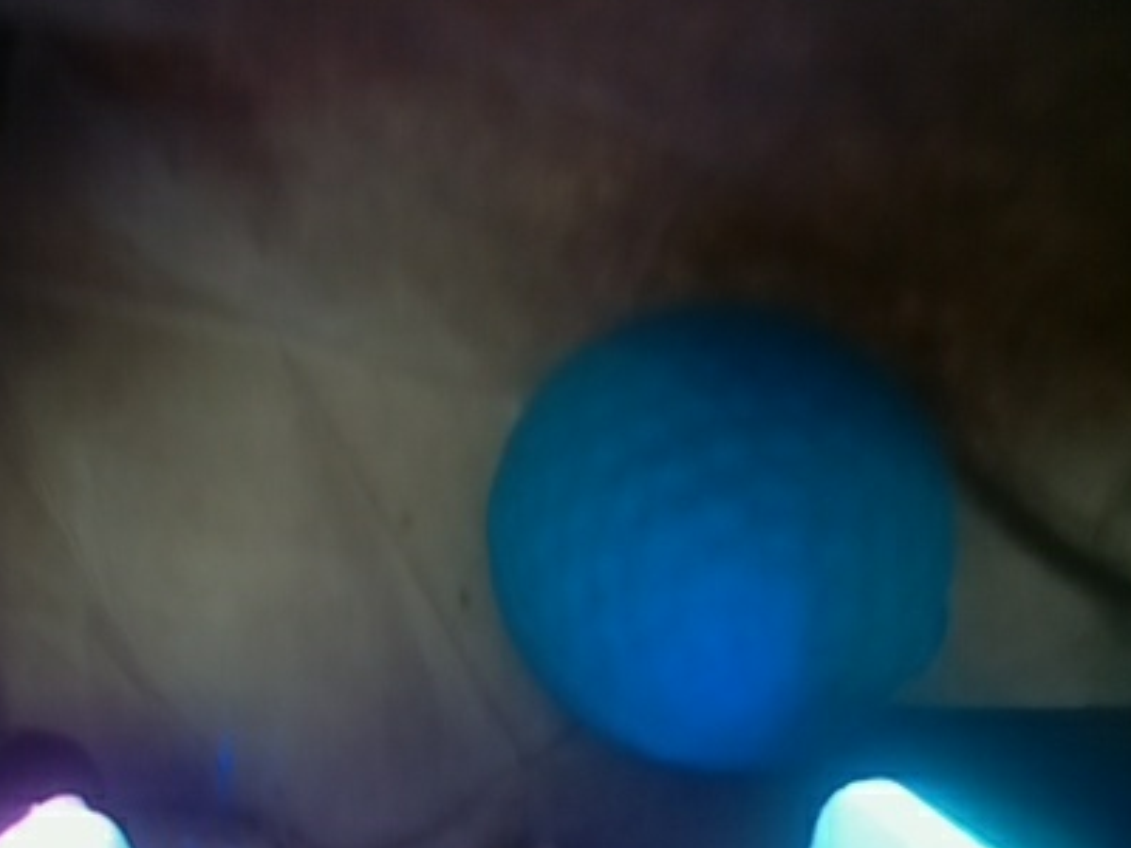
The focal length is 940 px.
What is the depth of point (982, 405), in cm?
10.1
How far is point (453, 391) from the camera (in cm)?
10.6
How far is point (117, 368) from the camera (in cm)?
10.5
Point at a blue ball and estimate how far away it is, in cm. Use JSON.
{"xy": [725, 504], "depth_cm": 8.0}
